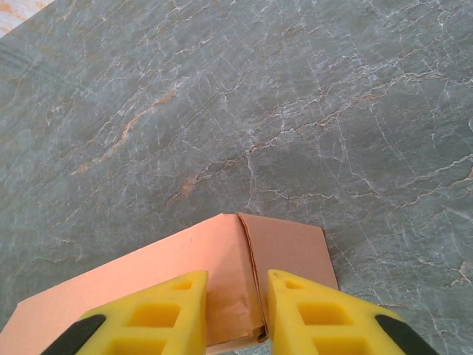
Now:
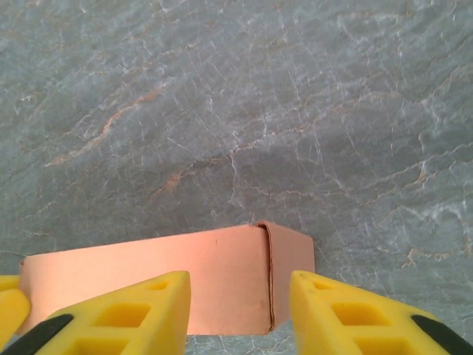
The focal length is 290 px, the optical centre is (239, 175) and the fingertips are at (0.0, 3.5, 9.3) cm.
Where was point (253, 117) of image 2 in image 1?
[270, 112]
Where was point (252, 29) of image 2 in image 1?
[266, 17]
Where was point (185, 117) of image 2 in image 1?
[199, 117]
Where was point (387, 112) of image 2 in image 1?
[426, 96]
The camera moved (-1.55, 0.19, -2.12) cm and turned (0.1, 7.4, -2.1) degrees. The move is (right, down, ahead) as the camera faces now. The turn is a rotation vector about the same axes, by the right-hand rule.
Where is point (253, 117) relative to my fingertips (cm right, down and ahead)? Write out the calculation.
Same point in image 1: (270, 112)
Lens distortion: small
Without the rotation = (270, 112) rotated by (-0.1, -7.4, 2.1) degrees = (235, 113)
Disparity in x = 235 - 253 = -18 px
Pixels from centre = 235 - 239 = -4 px
Depth = (focal length * move right - pixels from centre * move ahead) / disparity = (290 * (-1.55) - (-4) * (-2.12)) / (-18) = (-449.5 - 8.48) / (-18) = -457.98 / (-18) = 25.4 cm
Right of the camera = (x - centre x) * depth / focal length = (253 - 239) * 25.4 / 290 = 1.2 cm
Down from the camera = (y - centre y) * depth / focal length = (117 - 175) * 25.4 / 290 = -5.1 cm
From the fingertips = (right, down, depth) - fingertips = (1.2, -5.1, 25.4) - (0.0, 3.5, 9.3) = (1.2, -8.6, 16.1) cm
Between the fingers? no
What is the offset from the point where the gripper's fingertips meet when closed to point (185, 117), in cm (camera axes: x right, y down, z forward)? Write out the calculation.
Same point in image 1: (199, 117)
Lens distortion: small
Without the rotation = (199, 117) rotated by (-0.1, -7.4, 2.1) degrees = (162, 114)
Disparity in x = 162 - 185 = -23 px
Pixels from centre = 162 - 239 = -77 px
Depth = (focal length * move right - pixels from centre * move ahead) / disparity = (290 * (-1.55) - (-77) * (-2.12)) / (-23) = (-449.5 - 163.24) / (-23) = -612.74 / (-23) = 26.6 cm
Right of the camera = (x - centre x) * depth / focal length = (185 - 239) * 26.6 / 290 = -5.0 cm
Down from the camera = (y - centre y) * depth / focal length = (117 - 175) * 26.6 / 290 = -5.3 cm
From the fingertips = (right, down, depth) - fingertips = (-5.0, -5.3, 26.6) - (0.0, 3.5, 9.3) = (-5.0, -8.8, 17.3) cm
Between the fingers? no
